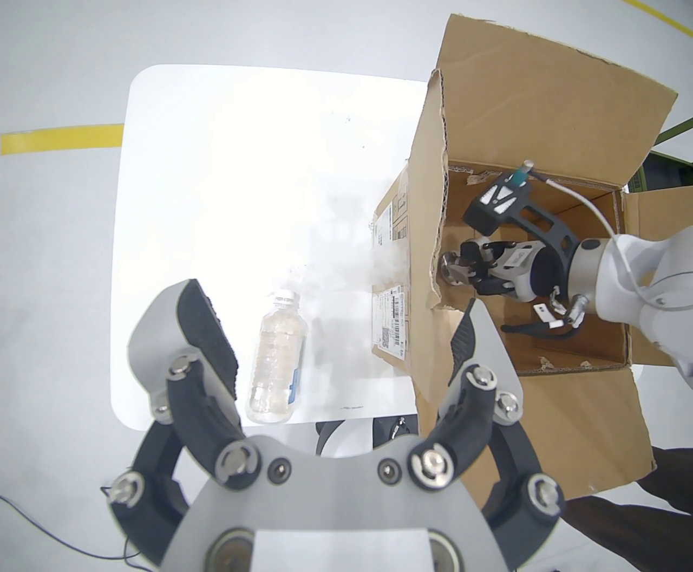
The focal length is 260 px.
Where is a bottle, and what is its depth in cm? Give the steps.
Location: (275, 360)
Edge pixels: (268, 423), (289, 290)
Span in pixels = sqrt((289 - 268)^2 + (423 - 290)^2) = 135 px
Real span ≈ 18.5 cm
Depth = focal length * real span / span in pixels = 260 * 18.5 / 135 = 35.6 cm
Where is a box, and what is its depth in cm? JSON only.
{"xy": [541, 98], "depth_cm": 24.3}
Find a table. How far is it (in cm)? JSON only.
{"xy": [216, 162], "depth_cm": 41.2}
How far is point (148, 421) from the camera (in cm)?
37.2
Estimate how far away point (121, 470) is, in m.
0.869
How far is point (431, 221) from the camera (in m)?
0.175
